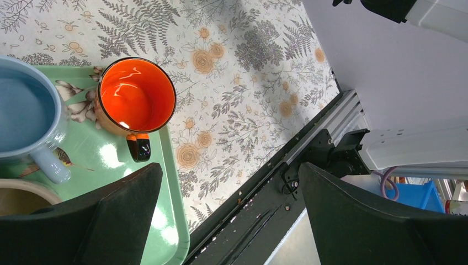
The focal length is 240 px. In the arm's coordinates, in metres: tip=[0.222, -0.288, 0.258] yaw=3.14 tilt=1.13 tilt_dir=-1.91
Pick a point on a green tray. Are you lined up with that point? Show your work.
Green tray: at (96, 157)
Going straight down, the gripper lands at: (136, 168)
Gap right in the picture ~ -0.052 m
Gap up in the picture ~ 0.014 m
Picture right, in the arm's axes = (cos(yaw), sin(yaw)) = (cos(3.14), sin(3.14)) = (-1.000, 0.002)
Picture up, in the arm's axes = (-sin(yaw), cos(yaw)) = (-0.002, -1.000)
Move = gap right * picture right + gap up * picture up = -0.052 * (-1.000, 0.002) + 0.014 * (-0.002, -1.000) = (0.052, -0.014) m
New position = tip + move = (0.222, -0.288) + (0.052, -0.014) = (0.274, -0.302) m
Distance to move = sqrt(0.052**2 + (-0.014)**2) = 0.054 m
Lined up (within 0.02 m)? 0.054 >= 0.02, so no
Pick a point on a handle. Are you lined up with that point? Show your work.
Handle: at (137, 140)
Going straight down, the gripper lands at: (136, 168)
Gap right in the picture ~ -0.019 m
Gap up in the picture ~ 0.032 m
Picture right, in the arm's axes = (cos(yaw), sin(yaw)) = (cos(3.14), sin(3.14)) = (-1.000, 0.002)
Picture up, in the arm's axes = (-sin(yaw), cos(yaw)) = (-0.002, -1.000)
Move = gap right * picture right + gap up * picture up = -0.019 * (-1.000, 0.002) + 0.032 * (-0.002, -1.000) = (0.019, -0.032) m
New position = tip + move = (0.222, -0.288) + (0.019, -0.032) = (0.241, -0.320) m
Distance to move = sqrt(0.019**2 + (-0.032)**2) = 0.037 m
Lined up (within 0.02 m)? 0.037 >= 0.02, so no
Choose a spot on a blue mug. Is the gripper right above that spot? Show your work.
Blue mug: at (33, 109)
Going straight down, the gripper lands at: (136, 168)
Gap right in the picture ~ -0.123 m
Gap up in the picture ~ 0.069 m
Picture right, in the arm's axes = (cos(yaw), sin(yaw)) = (cos(3.14), sin(3.14)) = (-1.000, 0.002)
Picture up, in the arm's axes = (-sin(yaw), cos(yaw)) = (-0.002, -1.000)
Move = gap right * picture right + gap up * picture up = -0.123 * (-1.000, 0.002) + 0.069 * (-0.002, -1.000) = (0.123, -0.069) m
New position = tip + move = (0.222, -0.288) + (0.123, -0.069) = (0.345, -0.357) m
Distance to move = sqrt(0.123**2 + (-0.069)**2) = 0.141 m
Lined up (within 0.02 m)? 0.141 >= 0.02, so no
